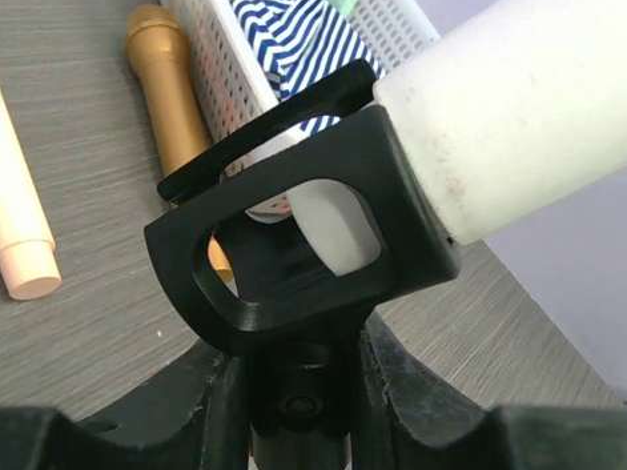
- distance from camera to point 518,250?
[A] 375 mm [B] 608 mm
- B
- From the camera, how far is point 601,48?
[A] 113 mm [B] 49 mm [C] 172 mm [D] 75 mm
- D
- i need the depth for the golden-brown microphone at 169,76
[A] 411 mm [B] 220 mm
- A
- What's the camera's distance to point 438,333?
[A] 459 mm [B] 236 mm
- A
